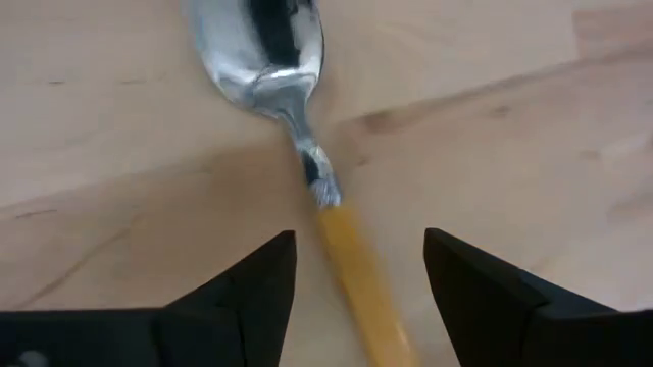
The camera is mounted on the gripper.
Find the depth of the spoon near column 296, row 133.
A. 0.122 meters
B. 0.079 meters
A
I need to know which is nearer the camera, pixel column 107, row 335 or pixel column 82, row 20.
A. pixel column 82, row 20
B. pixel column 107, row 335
B
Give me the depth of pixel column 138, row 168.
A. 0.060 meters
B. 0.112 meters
B
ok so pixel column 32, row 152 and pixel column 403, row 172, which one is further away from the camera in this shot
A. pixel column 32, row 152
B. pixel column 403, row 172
B
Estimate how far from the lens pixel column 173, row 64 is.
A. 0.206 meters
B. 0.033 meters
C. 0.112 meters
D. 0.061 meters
C
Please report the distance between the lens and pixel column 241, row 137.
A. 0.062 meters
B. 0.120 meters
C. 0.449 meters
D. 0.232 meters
B
